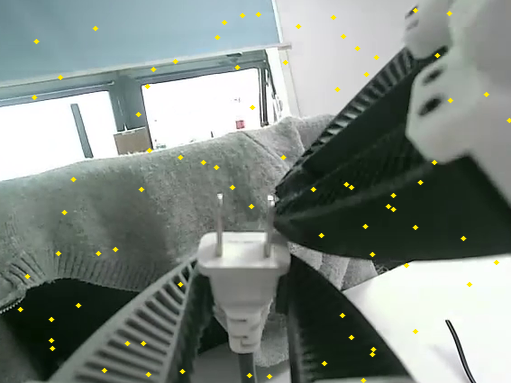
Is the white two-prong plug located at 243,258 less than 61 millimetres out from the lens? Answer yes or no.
No.
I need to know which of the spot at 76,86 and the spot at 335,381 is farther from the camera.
The spot at 76,86.
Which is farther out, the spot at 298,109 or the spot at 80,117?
The spot at 298,109.
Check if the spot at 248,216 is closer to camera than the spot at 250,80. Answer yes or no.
Yes.
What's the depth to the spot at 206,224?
377 millimetres.
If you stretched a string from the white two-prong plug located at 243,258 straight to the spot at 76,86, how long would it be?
1928 millimetres.
